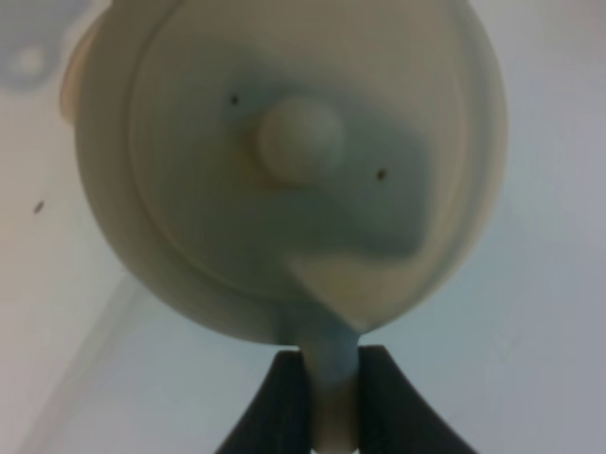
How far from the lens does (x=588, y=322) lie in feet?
1.477

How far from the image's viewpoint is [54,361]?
503 millimetres

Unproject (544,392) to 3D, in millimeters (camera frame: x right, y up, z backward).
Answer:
(206, -137, -486)

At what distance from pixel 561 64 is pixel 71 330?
43.0 centimetres

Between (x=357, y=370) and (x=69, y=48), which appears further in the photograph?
(x=69, y=48)

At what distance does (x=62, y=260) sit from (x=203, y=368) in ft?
0.776

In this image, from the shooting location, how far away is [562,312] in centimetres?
45.4

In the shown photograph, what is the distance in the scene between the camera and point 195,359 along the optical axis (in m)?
0.568

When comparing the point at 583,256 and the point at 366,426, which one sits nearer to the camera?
the point at 366,426

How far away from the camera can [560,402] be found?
484 mm

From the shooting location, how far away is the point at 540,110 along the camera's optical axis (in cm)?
39.8

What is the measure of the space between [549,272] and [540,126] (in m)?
0.116

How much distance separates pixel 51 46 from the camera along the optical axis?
22.1 cm

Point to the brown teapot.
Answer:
(293,161)

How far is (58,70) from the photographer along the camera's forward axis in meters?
0.235

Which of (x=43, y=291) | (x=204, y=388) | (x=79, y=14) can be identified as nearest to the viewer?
(x=79, y=14)

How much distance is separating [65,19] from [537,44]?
0.981ft

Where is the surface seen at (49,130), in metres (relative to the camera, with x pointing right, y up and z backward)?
(-0.113, 0.045, -0.258)
